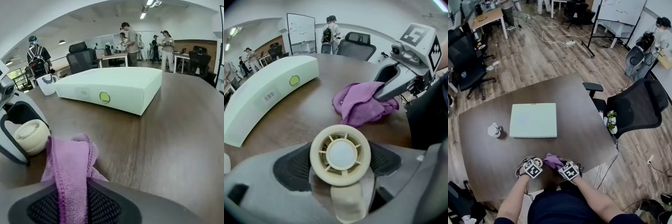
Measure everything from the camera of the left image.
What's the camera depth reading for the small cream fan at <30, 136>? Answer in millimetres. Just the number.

120

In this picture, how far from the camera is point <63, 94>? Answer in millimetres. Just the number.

336

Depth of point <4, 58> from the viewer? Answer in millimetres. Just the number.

2689

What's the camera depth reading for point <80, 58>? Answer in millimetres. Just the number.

1735

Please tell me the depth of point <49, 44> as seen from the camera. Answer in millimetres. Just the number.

4079

